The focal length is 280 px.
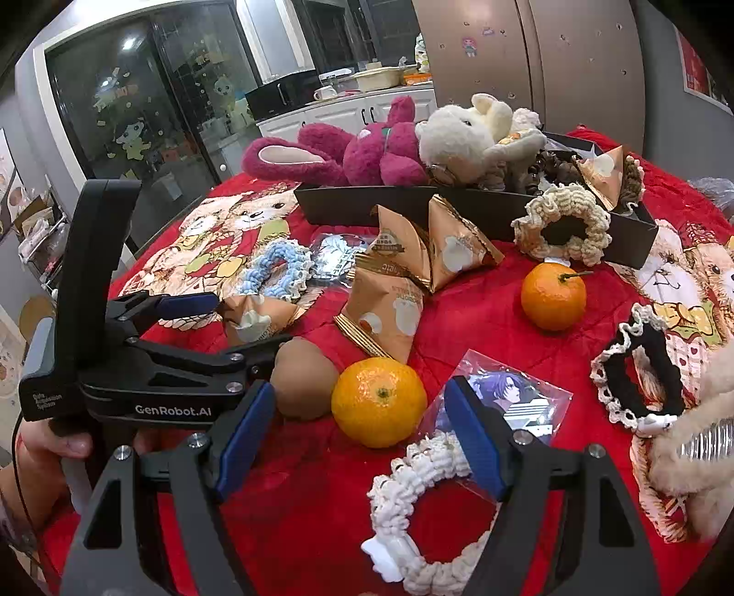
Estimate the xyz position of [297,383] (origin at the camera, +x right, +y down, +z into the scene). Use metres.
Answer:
(-0.028, 0.034, 0.120)

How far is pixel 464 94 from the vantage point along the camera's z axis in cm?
80.3

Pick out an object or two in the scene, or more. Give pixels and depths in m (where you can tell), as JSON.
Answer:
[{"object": "cream scrunchie", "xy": [564, 225], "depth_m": 0.146}, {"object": "white scrunchie", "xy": [422, 504], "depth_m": 0.092}, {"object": "black scrunchie", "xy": [642, 381]}]

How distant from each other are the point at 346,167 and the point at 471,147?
128 mm

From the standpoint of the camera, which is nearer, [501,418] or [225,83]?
[501,418]

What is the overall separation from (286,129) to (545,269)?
203.5 centimetres

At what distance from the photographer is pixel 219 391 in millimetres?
102

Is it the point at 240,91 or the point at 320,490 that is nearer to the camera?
the point at 320,490

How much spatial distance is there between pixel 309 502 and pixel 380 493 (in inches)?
1.45

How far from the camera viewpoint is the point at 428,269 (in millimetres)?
170

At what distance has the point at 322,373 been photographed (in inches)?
4.80

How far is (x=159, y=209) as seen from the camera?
1.34m

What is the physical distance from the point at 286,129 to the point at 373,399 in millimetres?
2057

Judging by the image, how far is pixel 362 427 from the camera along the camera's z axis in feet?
0.33

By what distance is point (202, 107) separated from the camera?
1334 mm

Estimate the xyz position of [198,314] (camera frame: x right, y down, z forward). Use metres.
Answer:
(-0.132, 0.007, 0.204)

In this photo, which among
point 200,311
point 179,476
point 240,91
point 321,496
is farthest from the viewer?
point 240,91

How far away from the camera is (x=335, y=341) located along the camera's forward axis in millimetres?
165
